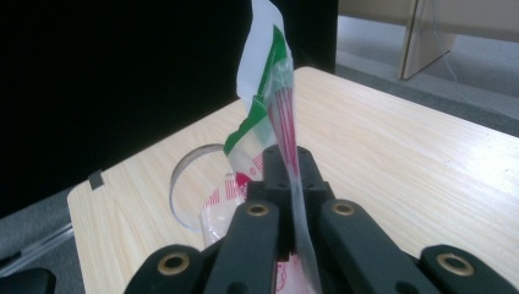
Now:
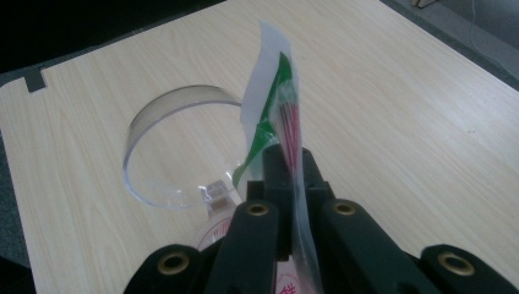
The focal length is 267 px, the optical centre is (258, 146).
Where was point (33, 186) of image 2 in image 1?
[94, 259]
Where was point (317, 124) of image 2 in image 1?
hidden
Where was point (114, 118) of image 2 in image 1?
[154, 198]
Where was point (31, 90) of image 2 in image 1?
[93, 187]
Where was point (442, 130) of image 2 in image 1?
[420, 164]
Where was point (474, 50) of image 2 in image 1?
[468, 104]
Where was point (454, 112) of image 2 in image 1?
[428, 148]
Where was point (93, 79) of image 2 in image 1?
[138, 172]
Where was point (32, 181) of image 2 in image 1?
[93, 255]
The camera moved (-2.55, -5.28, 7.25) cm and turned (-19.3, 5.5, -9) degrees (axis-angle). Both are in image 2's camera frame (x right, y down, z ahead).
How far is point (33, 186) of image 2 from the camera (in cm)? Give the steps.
Same point in image 1: (94, 259)
Lens distortion: small
Without the rotation = (94, 259) rotated by (19.3, -5.5, 9) degrees = (60, 139)
Parallax in y = 139 − 186 = -47 px
Pixels from centre = 139 − 146 = -7 px
Depth = (focal length × move down − pixels from centre × move ahead) / parallax = (267 × (-5.28) − (-7) × 7.25) / (-47) = (-1409.76 − (-50.75)) / (-47) = -1359.01 / (-47) = 28.9 cm
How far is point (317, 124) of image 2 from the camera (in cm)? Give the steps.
Same point in image 1: hidden, so can't triangulate
Depth by eye ≈ 33.0 cm
